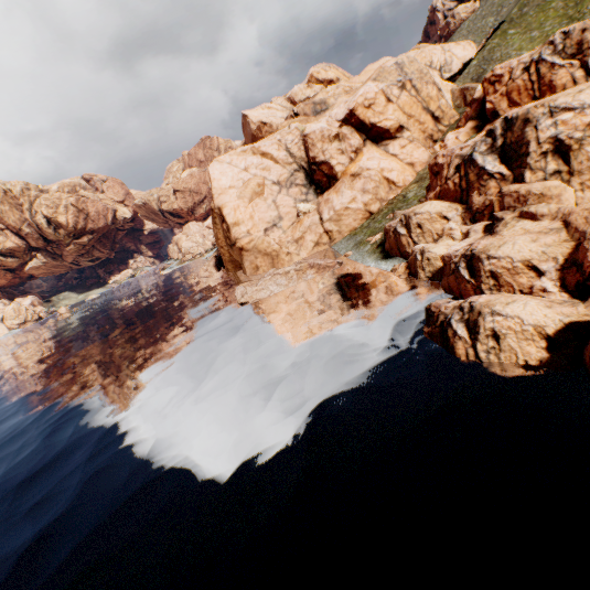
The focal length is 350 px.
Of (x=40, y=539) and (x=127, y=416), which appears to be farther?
(x=127, y=416)

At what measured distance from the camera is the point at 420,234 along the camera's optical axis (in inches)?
1230

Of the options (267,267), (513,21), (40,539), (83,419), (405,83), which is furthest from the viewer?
(513,21)

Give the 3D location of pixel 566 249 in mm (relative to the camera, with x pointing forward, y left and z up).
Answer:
(18284, -13689, 2321)

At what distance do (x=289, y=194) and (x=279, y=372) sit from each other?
1768 inches

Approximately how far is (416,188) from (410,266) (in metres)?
23.0

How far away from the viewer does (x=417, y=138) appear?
192ft

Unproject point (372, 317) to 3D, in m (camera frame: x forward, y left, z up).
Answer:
(25.49, -5.48, -1.53)

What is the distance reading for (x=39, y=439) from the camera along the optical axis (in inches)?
1065

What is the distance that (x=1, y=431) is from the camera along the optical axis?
1245 inches

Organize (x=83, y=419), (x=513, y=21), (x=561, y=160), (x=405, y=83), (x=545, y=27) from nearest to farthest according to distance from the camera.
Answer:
(x=561, y=160)
(x=83, y=419)
(x=405, y=83)
(x=545, y=27)
(x=513, y=21)

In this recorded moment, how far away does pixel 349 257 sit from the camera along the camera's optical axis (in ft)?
141

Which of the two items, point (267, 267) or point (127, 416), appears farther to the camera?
point (267, 267)

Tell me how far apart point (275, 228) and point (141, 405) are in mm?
39314

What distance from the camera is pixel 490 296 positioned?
59.6 feet

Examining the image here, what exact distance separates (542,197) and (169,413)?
2785 centimetres

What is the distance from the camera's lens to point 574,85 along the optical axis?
4039 centimetres

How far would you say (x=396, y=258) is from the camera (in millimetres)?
34236

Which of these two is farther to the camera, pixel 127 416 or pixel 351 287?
pixel 351 287

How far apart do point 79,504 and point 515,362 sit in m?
22.0

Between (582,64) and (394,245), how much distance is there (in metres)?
31.3

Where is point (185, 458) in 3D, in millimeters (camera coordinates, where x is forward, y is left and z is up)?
(18219, 5611, -8325)

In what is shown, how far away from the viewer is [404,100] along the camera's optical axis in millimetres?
56959
